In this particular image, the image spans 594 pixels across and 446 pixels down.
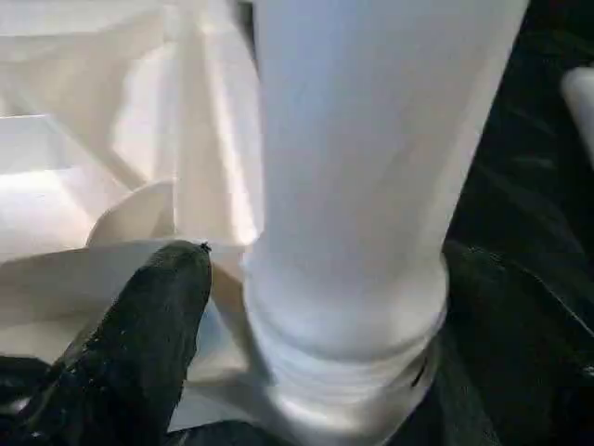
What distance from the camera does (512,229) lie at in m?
0.208

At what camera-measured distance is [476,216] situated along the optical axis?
0.215 meters
